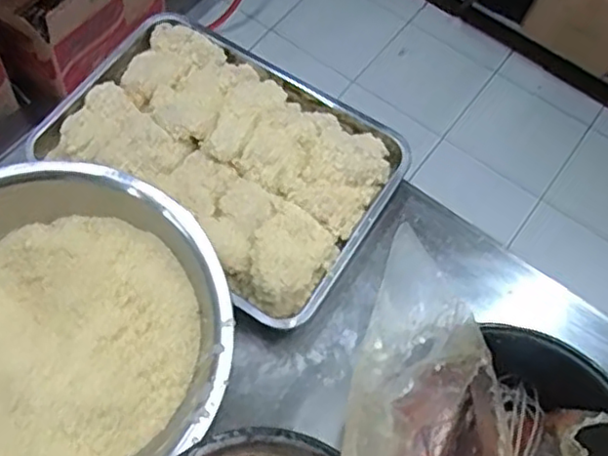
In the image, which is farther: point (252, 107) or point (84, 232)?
point (252, 107)

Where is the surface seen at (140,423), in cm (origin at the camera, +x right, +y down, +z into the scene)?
(-16.0, 19.0, 63.5)

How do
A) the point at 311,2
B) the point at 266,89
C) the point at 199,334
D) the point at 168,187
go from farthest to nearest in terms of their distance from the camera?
the point at 311,2 > the point at 266,89 > the point at 168,187 > the point at 199,334

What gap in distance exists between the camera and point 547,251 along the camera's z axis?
1697 millimetres

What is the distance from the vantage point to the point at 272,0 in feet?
6.343

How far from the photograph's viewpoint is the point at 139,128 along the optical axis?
74.7 cm

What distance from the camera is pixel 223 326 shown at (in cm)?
60.1

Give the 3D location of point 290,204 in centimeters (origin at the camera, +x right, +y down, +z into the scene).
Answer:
(-1.5, -2.5, 71.4)

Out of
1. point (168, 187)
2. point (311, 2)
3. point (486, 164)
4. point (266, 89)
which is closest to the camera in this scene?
point (168, 187)

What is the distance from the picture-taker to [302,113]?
2.545ft

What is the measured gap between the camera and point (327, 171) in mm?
742

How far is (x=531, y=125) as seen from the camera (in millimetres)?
1852

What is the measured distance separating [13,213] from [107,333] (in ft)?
0.552

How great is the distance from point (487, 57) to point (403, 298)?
1.601 metres

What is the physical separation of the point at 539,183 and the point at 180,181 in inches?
50.07

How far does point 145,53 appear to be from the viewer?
0.807m

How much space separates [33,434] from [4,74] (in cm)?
111.2

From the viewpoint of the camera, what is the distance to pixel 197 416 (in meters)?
0.566

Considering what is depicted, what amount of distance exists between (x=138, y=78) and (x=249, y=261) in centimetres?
28.1

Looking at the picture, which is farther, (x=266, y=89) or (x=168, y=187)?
(x=266, y=89)

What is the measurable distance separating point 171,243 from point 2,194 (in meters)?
0.185

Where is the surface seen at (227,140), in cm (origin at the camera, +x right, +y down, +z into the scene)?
(-8.6, -9.9, 73.8)

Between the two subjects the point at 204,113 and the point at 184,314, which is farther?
the point at 204,113
